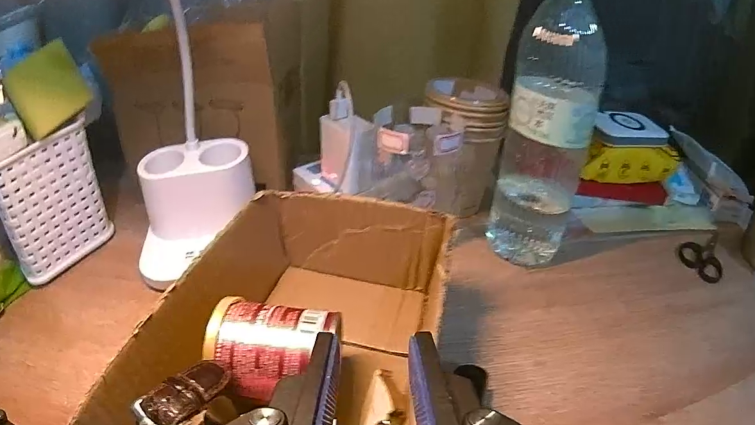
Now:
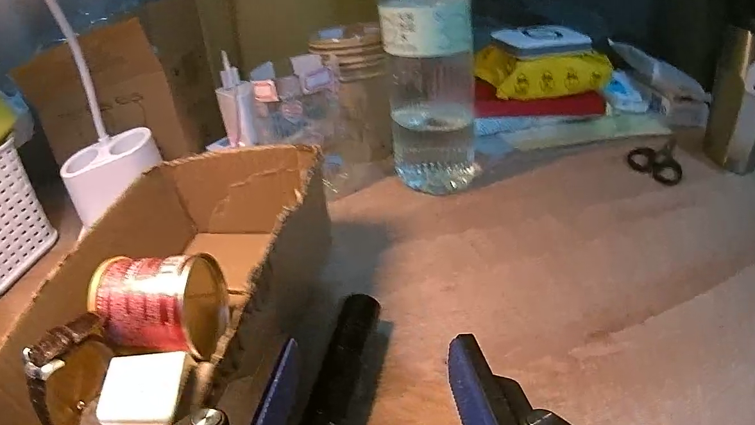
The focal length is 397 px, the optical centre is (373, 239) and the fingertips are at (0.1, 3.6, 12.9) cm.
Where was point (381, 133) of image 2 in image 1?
[474, 194]
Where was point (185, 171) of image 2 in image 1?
[294, 205]
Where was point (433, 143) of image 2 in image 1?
[528, 218]
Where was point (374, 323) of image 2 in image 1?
[483, 393]
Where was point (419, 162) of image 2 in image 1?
[509, 231]
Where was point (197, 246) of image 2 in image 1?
[293, 283]
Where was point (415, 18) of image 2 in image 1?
[555, 109]
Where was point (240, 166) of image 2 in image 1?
[359, 215]
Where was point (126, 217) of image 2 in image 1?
[232, 248]
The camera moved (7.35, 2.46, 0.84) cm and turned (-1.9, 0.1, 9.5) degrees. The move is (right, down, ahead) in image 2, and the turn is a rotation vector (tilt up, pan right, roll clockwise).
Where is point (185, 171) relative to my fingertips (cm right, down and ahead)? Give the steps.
Match in image 1: (294, 205)
Lens distortion: too large to triangulate
Estimated depth ≈ 24.6 cm
Right of the camera ≈ -12.8 cm
Down from the camera ≈ -4.6 cm
Offset = (right, down, depth) - fingertips = (-12.8, -4.6, 24.6) - (0.1, 3.6, 12.9) = (-12.9, -8.2, 11.7) cm
Between the fingers? no
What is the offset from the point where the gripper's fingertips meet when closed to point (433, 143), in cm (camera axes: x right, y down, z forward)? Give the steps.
Match in image 1: (528, 218)
Lens distortion: too large to triangulate
Estimated depth ≈ 27.1 cm
Right of the camera ≈ 4.3 cm
Down from the camera ≈ -6.7 cm
Offset = (right, down, depth) - fingertips = (4.3, -6.7, 27.1) - (0.1, 3.6, 12.9) = (4.2, -10.3, 14.2) cm
Between the fingers? no
